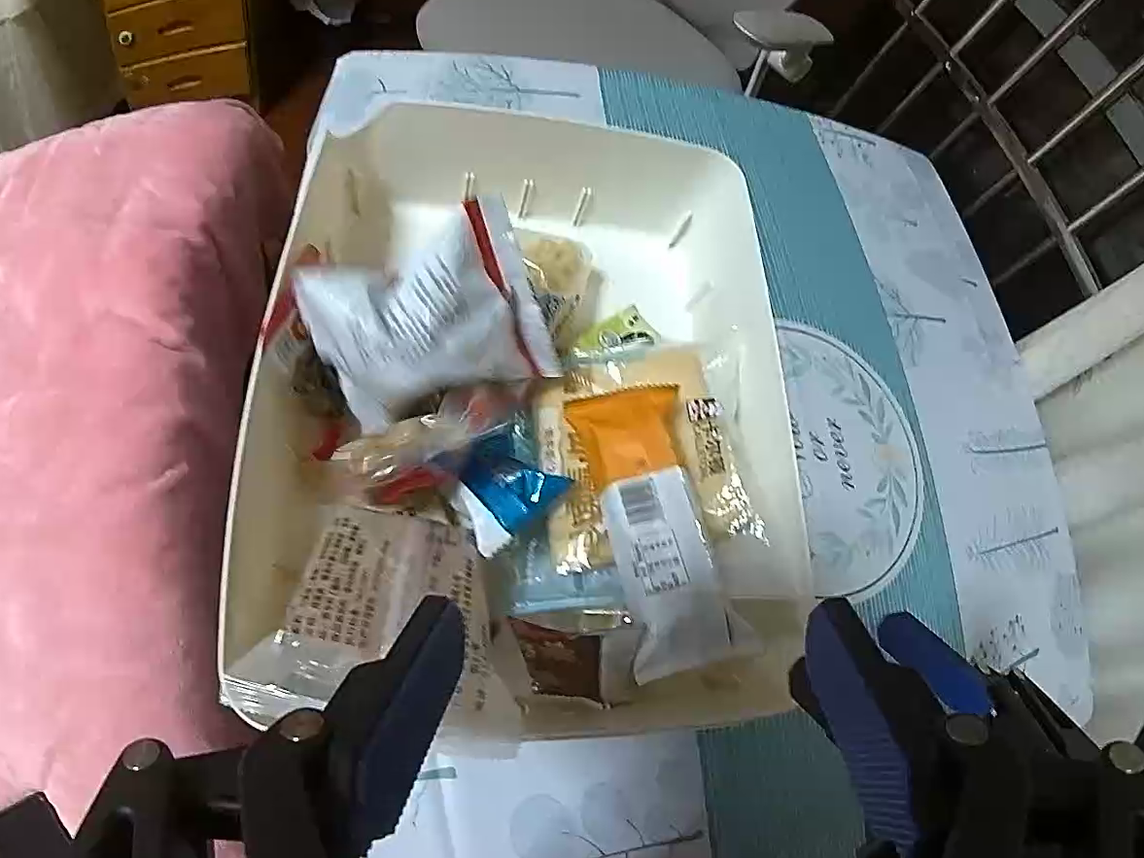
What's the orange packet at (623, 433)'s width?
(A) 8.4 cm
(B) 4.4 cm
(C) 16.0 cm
B

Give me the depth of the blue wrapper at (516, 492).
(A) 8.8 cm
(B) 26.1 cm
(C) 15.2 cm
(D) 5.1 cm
B

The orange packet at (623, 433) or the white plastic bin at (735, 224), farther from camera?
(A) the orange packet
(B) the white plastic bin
B

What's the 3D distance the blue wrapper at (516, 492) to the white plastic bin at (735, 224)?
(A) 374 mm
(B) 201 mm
B

